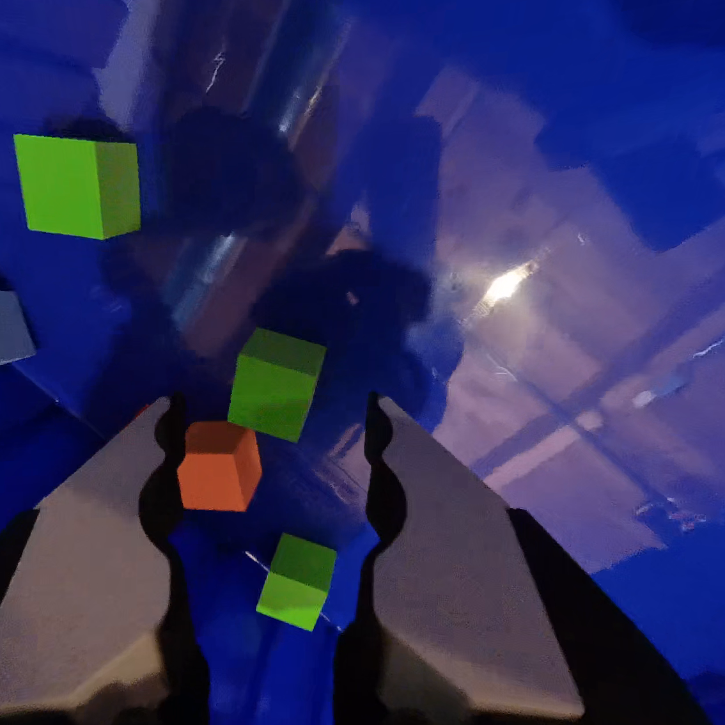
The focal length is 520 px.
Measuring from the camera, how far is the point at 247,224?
0.559ft

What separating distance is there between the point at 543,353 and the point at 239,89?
122 mm

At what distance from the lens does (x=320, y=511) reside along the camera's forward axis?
0.683 ft

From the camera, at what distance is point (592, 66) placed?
0.506 feet

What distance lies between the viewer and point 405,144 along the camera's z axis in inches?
6.35

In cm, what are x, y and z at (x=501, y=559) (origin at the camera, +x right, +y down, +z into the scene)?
(2.1, 3.2, 8.3)

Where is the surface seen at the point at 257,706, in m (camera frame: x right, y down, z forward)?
(-0.039, 0.128, 0.169)

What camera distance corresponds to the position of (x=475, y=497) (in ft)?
0.32

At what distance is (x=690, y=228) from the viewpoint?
6.51 inches

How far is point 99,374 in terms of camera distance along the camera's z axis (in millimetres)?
192

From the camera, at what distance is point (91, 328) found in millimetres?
185

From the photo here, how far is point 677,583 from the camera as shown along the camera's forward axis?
0.21 m

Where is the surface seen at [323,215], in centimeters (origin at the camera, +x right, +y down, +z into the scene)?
(-1.4, -4.3, 16.9)
